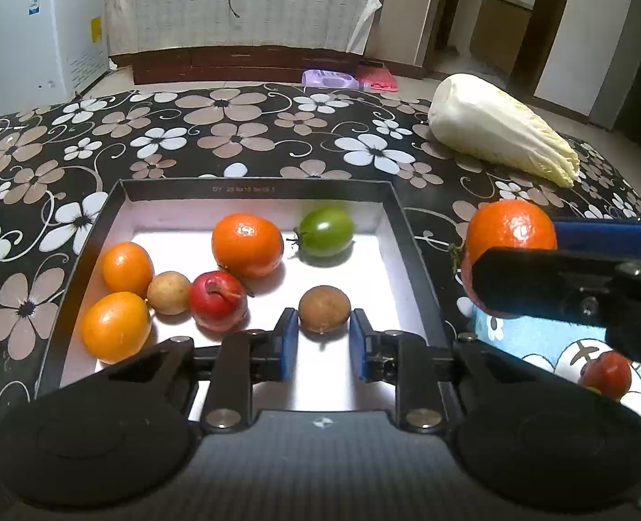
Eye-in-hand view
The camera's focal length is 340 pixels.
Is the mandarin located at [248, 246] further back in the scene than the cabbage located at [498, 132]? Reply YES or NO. NO
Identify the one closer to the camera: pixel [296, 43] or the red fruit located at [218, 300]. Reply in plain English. Between pixel [296, 43] and the red fruit located at [218, 300], the one closer to the camera is the red fruit located at [218, 300].
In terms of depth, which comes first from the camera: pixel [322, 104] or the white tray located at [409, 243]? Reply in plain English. Comparing pixel [322, 104] with the white tray located at [409, 243], the nearer to the camera is the white tray located at [409, 243].
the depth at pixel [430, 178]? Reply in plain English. Pixel [430, 178] is at a depth of 29.8 cm.
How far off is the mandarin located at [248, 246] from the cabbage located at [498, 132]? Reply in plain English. The straight-line distance between the cabbage located at [498, 132] and the mandarin located at [248, 246] is 27.7 cm.
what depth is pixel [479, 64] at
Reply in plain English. Pixel [479, 64] has a depth from the camera of 262.8 cm.
